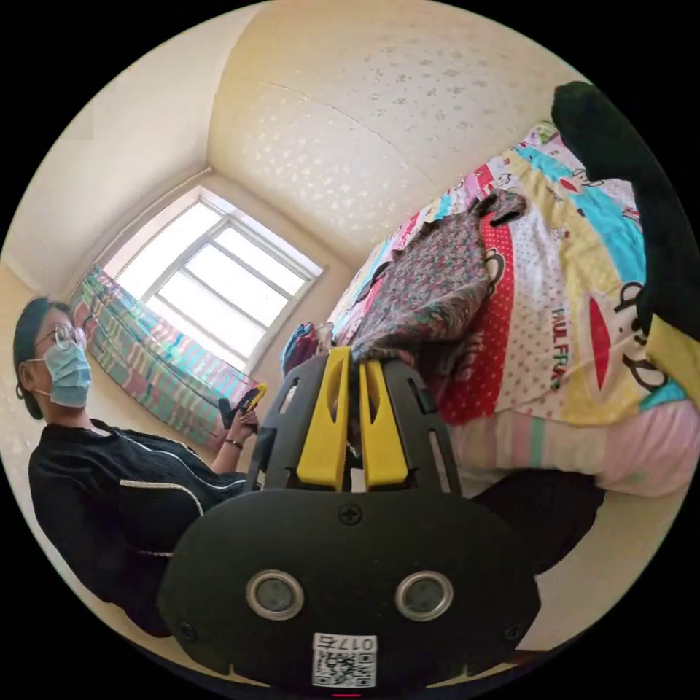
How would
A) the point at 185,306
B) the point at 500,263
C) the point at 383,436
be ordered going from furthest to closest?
the point at 185,306
the point at 500,263
the point at 383,436

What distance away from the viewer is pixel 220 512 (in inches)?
1.62

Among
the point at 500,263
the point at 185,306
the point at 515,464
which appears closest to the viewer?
the point at 515,464

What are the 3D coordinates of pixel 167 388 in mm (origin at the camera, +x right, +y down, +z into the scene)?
(-1386, 225, 1167)

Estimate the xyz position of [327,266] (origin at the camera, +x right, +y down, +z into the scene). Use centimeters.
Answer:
(-26.7, -104.6, 218.8)

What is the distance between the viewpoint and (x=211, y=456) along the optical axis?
137.2 cm

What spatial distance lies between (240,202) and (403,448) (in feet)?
9.320

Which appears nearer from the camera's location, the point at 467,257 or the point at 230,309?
the point at 467,257

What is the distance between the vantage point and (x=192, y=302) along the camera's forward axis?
1691mm

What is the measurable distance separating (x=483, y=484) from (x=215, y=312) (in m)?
2.329

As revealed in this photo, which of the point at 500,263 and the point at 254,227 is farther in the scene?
the point at 254,227

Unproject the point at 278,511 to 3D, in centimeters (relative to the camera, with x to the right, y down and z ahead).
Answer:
(-1.9, 4.1, 4.4)

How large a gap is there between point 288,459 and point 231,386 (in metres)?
1.780

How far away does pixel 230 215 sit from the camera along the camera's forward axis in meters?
1.894

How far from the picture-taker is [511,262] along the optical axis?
0.367m

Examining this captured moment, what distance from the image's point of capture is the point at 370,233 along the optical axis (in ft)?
6.060

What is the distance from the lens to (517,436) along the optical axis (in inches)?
8.17

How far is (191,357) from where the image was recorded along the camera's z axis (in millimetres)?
1393

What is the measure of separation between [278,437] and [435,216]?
142.9 cm

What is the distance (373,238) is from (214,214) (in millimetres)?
2049

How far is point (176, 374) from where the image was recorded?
1.258m

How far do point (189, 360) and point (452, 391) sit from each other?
1.835 meters
